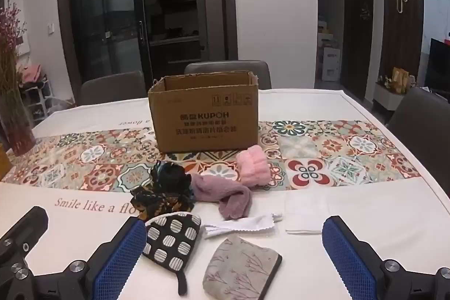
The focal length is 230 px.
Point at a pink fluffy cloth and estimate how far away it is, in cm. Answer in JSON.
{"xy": [253, 171], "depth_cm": 39.4}
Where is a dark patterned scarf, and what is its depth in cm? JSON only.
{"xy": [167, 191], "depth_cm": 35.8}
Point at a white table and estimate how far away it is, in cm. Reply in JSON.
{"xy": [377, 224], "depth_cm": 31.7}
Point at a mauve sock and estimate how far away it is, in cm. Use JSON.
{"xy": [227, 194], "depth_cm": 37.0}
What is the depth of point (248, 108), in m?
0.46
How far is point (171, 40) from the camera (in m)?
3.23
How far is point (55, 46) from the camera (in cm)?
144.1
